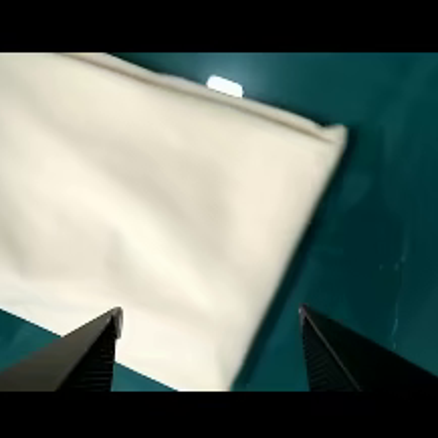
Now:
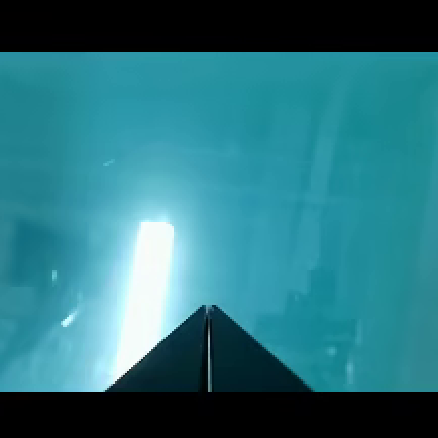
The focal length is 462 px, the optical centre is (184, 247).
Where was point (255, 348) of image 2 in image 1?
on the gripper
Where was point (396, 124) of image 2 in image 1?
out of view
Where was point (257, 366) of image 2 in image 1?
on the gripper
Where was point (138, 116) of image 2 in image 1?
out of view
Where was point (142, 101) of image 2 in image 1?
out of view
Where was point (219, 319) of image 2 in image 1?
on the gripper
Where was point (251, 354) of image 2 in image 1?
on the gripper
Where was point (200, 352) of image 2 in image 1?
on the gripper
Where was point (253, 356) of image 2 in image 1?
on the gripper
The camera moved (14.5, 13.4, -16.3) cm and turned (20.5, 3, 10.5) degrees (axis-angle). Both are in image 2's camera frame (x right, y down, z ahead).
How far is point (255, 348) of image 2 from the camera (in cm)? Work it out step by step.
In image 1: it moves with the camera, so can't triangulate
Estimated depth ≈ 12.9 cm
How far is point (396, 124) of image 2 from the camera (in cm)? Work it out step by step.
In image 1: out of view, so can't triangulate
Estimated depth ≈ 33.8 cm
